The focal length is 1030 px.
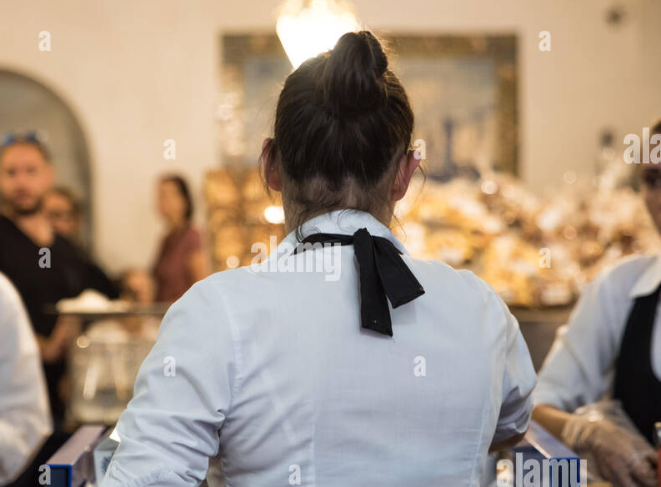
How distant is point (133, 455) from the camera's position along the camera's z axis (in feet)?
4.01

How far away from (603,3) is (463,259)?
4.67 meters

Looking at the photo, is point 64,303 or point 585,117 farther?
point 585,117

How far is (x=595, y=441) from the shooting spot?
2.20m

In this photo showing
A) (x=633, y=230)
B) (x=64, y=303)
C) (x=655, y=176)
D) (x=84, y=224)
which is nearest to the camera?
(x=655, y=176)

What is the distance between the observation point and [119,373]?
3961mm

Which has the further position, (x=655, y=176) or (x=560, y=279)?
(x=560, y=279)

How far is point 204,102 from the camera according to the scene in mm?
8480

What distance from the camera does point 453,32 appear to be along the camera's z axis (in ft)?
28.7

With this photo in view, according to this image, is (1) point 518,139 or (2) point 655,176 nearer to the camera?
(2) point 655,176

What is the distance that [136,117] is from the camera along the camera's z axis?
8423mm

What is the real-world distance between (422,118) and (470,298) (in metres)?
7.36

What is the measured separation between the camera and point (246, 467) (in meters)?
1.29

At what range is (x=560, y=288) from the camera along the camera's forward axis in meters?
4.83

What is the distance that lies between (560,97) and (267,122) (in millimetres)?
7737

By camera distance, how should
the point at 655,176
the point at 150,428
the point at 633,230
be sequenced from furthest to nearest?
the point at 633,230
the point at 655,176
the point at 150,428

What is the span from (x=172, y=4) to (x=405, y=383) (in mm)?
7631

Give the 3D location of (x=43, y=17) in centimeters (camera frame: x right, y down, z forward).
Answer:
(-232, -183, 835)

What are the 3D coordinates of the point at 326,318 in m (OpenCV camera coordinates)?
(-0.01, 0.09, 1.29)

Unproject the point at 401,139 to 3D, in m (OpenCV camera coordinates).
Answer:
(0.10, -0.14, 1.40)

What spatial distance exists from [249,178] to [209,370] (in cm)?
654

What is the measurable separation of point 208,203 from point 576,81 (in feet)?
11.1

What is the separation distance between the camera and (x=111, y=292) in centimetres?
491
